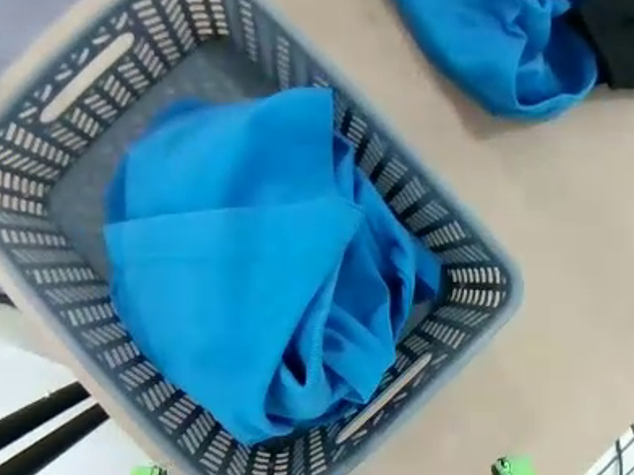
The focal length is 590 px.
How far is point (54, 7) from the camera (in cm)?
122.1
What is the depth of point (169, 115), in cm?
39.8
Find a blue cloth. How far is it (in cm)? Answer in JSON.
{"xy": [271, 278], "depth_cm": 28.1}
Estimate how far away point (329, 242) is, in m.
0.280
